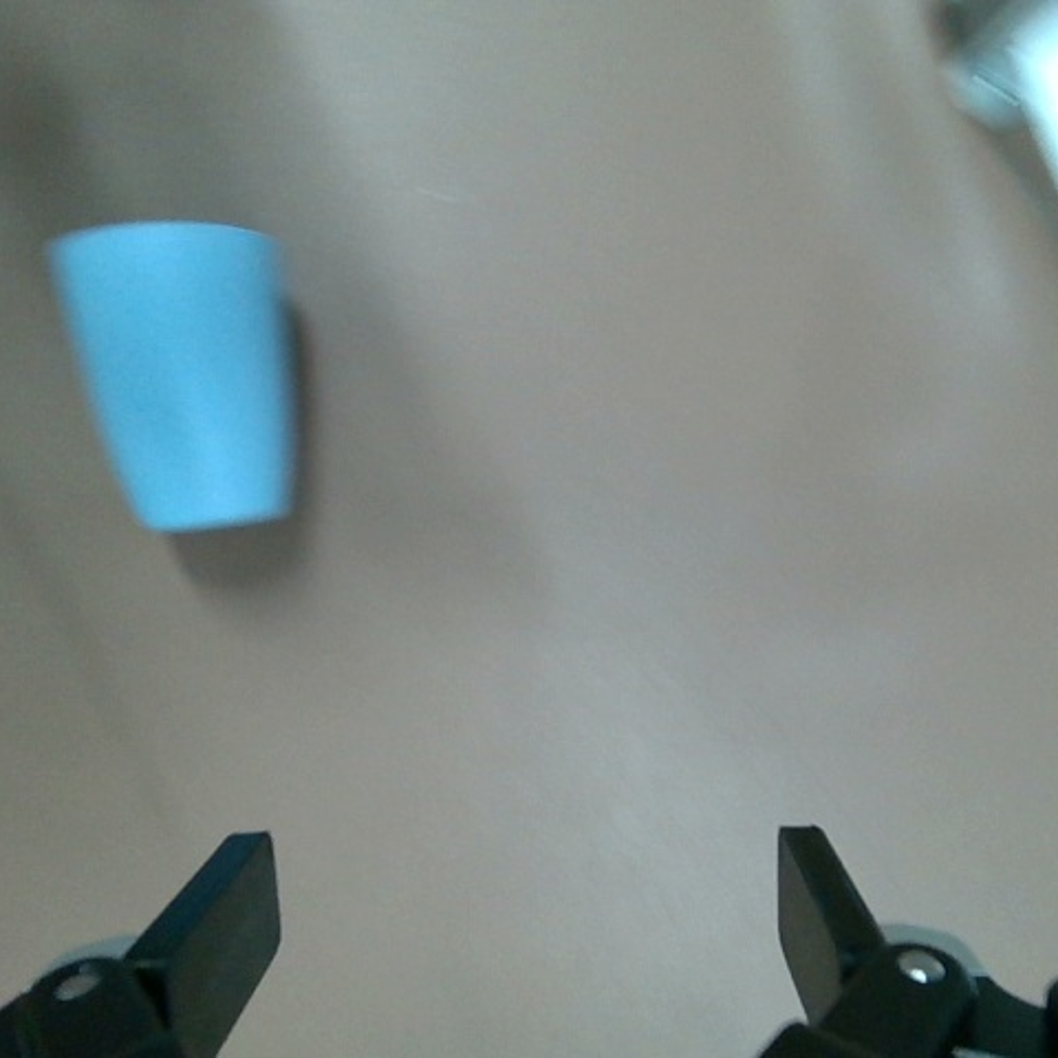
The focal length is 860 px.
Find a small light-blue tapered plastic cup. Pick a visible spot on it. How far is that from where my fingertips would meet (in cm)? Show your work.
Where the fingertips would meet: at (529, 843), depth ~ 16.4 cm
Small light-blue tapered plastic cup: at (170, 303), depth ~ 30.6 cm
Forward = object depth - fingertip depth = 30.6 - 16.4 = 14.2 cm
Right of the fingertips ~ -13.9 cm
Down from the fingertips ~ -14.3 cm
Straight-line distance = sqrt(forward**2 + right**2 + down**2) = sqrt(14.2**2 + (-13.9)**2 + (-14.3)**2) = 24.5 cm
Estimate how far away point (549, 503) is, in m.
0.376
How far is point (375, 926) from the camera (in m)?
0.367
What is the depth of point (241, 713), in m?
0.359
